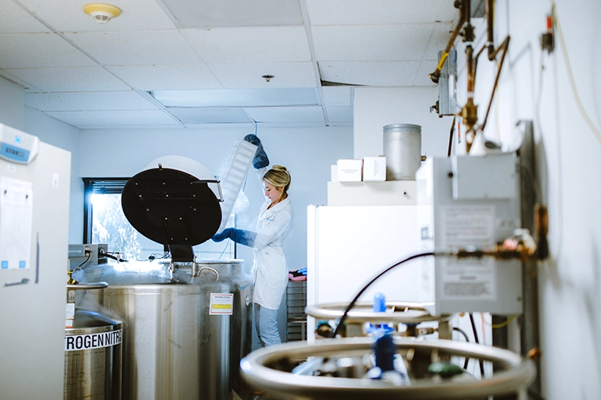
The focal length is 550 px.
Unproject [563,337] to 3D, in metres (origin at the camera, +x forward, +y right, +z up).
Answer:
(1.32, 0.63, -0.33)

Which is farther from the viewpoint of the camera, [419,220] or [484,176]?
[419,220]

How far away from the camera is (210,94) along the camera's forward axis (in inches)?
156

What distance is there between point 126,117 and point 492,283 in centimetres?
382

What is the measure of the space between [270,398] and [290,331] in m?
3.44

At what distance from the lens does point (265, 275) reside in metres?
3.96

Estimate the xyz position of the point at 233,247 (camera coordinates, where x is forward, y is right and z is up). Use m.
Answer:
(4.74, -0.58, -0.41)

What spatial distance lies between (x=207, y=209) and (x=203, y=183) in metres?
0.17

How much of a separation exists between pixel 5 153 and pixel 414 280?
1.68m

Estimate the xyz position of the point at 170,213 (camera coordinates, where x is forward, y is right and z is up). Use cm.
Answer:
(309, -73, -8)

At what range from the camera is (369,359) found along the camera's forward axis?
112 cm

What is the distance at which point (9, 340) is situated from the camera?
1.72 m

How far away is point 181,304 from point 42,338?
1.04 metres

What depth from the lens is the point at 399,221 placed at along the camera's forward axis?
2.47m

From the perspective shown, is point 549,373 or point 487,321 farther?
point 487,321

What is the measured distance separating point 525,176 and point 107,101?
10.9ft

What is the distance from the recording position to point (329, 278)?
8.13 ft

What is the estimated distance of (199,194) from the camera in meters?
3.00

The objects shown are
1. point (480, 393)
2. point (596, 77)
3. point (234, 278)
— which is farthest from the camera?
point (234, 278)

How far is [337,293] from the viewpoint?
2466 mm

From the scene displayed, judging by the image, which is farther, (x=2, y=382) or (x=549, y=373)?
(x=2, y=382)

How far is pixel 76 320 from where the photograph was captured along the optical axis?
8.49ft

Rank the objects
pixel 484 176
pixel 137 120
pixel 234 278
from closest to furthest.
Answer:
pixel 484 176 → pixel 234 278 → pixel 137 120
